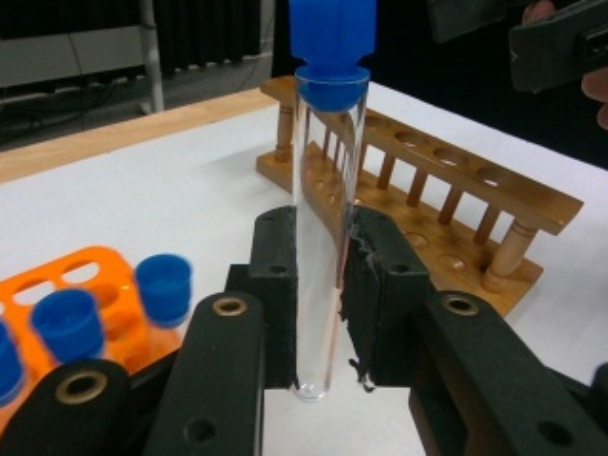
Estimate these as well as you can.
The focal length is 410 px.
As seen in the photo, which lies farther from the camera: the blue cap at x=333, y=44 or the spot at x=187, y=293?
The spot at x=187, y=293.
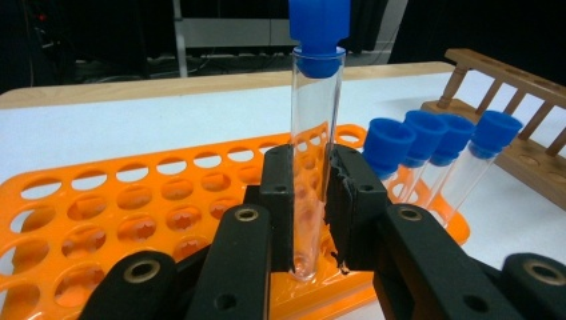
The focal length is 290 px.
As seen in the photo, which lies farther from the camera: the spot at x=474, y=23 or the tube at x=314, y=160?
The spot at x=474, y=23.
